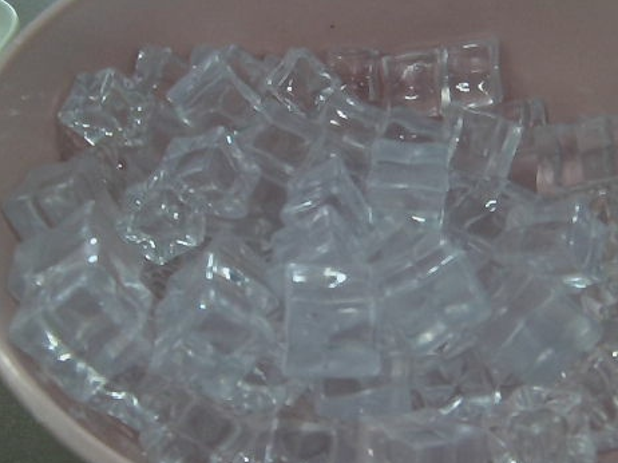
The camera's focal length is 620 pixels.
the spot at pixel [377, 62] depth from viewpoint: 228 millimeters
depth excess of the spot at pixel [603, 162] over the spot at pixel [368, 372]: 28 millimeters
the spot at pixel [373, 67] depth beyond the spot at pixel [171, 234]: 49 millimeters
